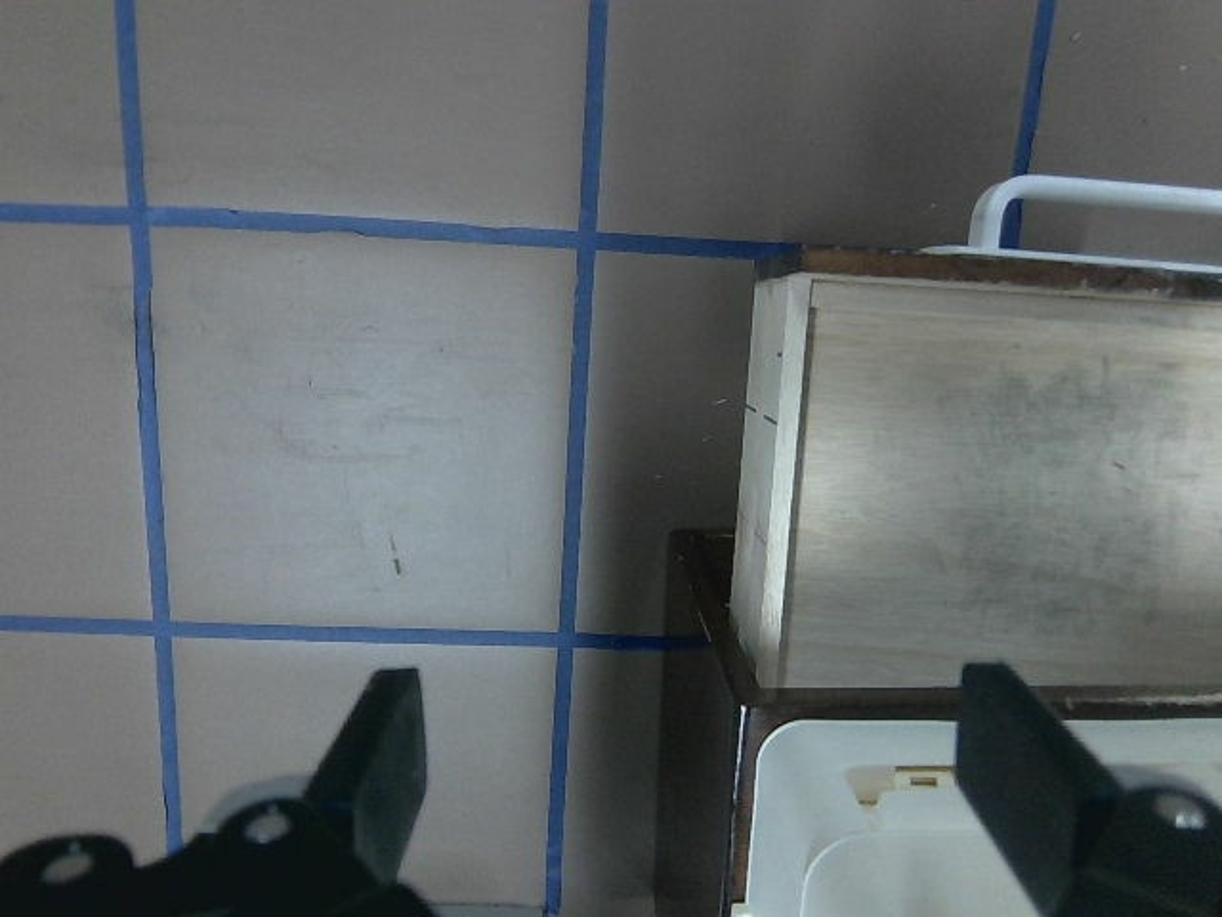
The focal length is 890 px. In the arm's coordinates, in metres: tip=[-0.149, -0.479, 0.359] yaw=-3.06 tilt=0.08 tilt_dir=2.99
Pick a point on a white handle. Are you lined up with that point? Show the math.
White handle: pixel (1058, 190)
Where the gripper would land: (612, 384)
Offset right in the picture ≈ 0.172 m
Offset up in the picture ≈ 0.094 m
Picture right, in the arm's axes = (cos(yaw), sin(yaw)) = (cos(-3.06), sin(-3.06)) = (-0.997, -0.082)
Picture up, in the arm's axes = (-sin(yaw), cos(yaw)) = (0.082, -0.997)
Move = offset right * picture right + offset up * picture up = 0.172 * (-0.997, -0.082) + 0.094 * (0.082, -0.997) = (-0.164, -0.108) m
New position = tip + move = (-0.149, -0.479) + (-0.164, -0.108) = (-0.313, -0.587) m
Distance to move = sqrt((-0.164)^2 + (-0.108)^2) = 0.196 m
Lined up (within 0.02 m)? 0.196 >= 0.02, so no
